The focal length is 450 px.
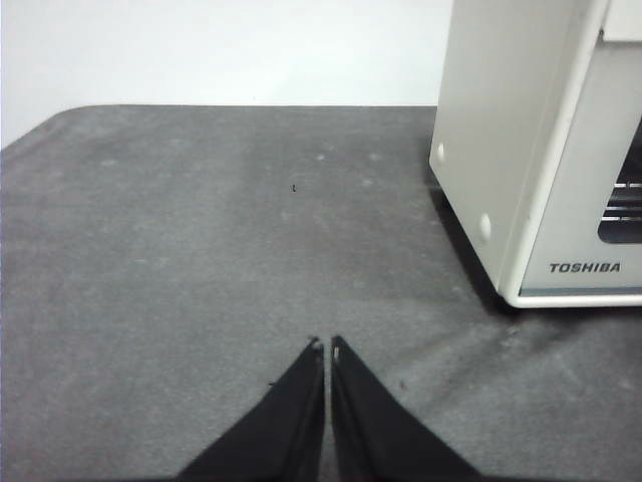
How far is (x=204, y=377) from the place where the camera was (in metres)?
0.262

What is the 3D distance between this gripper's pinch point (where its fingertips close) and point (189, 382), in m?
0.165

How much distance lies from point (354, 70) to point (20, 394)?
1.922 feet

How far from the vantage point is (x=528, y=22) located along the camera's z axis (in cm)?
23.2

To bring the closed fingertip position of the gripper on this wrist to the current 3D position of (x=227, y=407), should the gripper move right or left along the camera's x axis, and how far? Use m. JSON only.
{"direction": "left", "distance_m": 0.055}

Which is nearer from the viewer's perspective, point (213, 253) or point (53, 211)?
point (213, 253)

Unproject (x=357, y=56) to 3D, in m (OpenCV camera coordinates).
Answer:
(0.043, -0.271, 0.671)

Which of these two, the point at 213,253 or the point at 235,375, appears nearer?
the point at 235,375

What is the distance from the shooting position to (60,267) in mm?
348

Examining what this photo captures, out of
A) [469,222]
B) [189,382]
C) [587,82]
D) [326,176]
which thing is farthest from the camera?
[326,176]

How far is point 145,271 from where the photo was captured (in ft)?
1.133

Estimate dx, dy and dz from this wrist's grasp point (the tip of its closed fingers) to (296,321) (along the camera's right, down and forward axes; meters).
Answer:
(-0.022, 0.023, 0.178)

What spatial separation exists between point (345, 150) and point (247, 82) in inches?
9.03

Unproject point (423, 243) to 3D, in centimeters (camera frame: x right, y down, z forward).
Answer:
(8.0, 0.2, 38.2)

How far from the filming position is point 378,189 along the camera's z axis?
1.533ft

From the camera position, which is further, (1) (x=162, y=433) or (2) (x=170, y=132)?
(2) (x=170, y=132)

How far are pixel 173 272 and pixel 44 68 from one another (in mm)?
505

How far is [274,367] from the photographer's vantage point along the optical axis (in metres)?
0.268

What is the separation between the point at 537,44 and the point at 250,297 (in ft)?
0.751

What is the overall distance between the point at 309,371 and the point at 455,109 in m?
0.302

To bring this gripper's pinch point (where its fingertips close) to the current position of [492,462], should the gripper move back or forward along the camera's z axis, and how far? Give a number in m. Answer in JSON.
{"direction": "forward", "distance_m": 0.097}

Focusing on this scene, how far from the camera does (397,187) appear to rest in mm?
472

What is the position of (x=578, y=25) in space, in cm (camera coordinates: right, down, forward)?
(10.6, -9.1, 19.3)

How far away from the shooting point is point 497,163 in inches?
10.84

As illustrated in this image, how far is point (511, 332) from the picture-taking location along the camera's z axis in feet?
0.961

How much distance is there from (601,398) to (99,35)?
0.715 meters

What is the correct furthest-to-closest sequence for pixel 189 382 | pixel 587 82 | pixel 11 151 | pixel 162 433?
pixel 11 151
pixel 189 382
pixel 162 433
pixel 587 82
